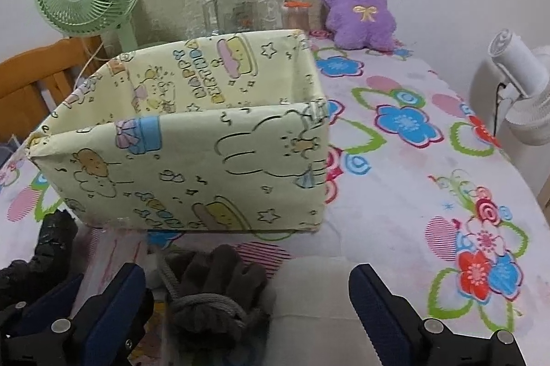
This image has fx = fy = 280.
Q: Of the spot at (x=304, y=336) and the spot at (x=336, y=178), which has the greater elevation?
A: The spot at (x=304, y=336).
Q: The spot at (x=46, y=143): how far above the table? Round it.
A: 10 cm.
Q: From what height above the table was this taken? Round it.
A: 16 cm.
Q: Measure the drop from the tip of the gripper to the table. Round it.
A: 5 cm.
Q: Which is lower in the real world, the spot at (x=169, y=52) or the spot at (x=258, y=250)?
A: The spot at (x=258, y=250).
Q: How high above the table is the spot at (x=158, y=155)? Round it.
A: 8 cm.
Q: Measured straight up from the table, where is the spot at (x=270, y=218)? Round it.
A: 2 cm.
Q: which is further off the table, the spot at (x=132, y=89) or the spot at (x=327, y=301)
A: The spot at (x=132, y=89).
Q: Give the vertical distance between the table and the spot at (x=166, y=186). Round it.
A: 5 cm.
